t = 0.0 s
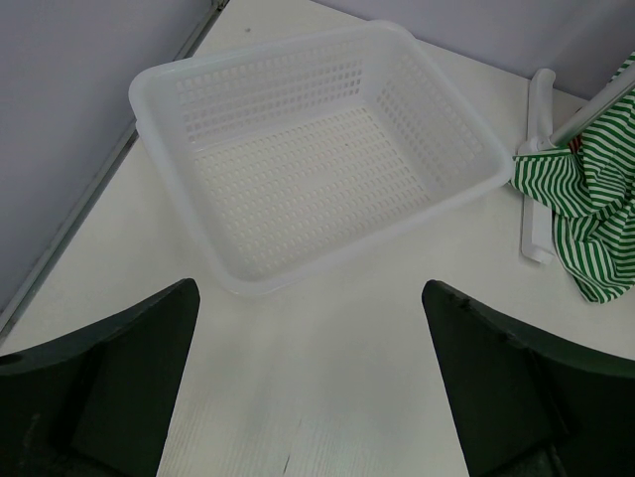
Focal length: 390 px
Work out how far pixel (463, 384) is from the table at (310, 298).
~311 millimeters

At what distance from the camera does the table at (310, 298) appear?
~422 millimeters

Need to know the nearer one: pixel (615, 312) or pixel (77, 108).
Pixel (77, 108)

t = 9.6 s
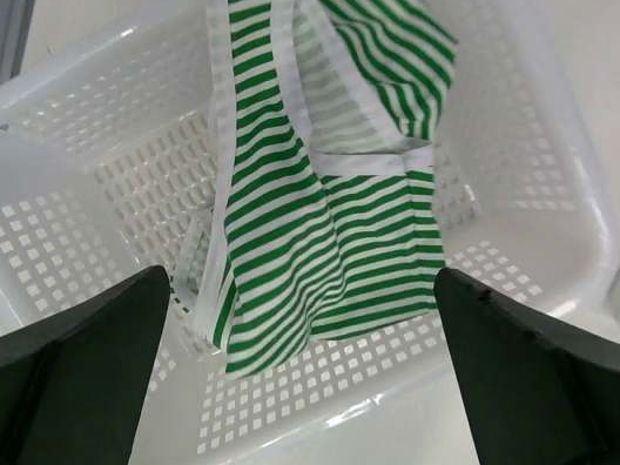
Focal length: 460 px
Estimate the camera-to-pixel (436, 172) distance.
~357 millimeters

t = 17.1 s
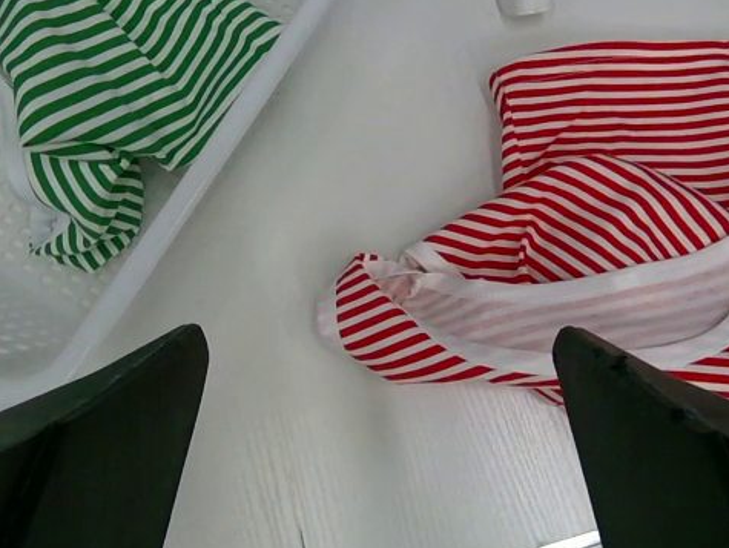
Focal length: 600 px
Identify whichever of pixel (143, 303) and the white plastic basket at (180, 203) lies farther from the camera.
Pixel (143, 303)

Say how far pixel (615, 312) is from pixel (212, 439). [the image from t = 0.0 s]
~502 millimeters

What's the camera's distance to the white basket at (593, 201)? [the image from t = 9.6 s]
~261 millimeters

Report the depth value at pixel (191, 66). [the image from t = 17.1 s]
~355 millimeters

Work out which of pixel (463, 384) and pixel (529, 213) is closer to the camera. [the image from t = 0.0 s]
Pixel (463, 384)

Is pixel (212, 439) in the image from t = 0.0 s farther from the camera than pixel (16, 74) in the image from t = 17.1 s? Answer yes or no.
Yes

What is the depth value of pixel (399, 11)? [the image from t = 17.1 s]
~428 millimeters

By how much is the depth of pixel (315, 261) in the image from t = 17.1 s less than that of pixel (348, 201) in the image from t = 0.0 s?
89 millimeters

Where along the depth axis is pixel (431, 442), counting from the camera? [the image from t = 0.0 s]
~379 millimeters

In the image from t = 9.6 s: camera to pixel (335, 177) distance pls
~279 millimeters

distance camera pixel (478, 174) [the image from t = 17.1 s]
~398 millimeters

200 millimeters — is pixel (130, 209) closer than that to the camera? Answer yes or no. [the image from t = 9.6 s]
No

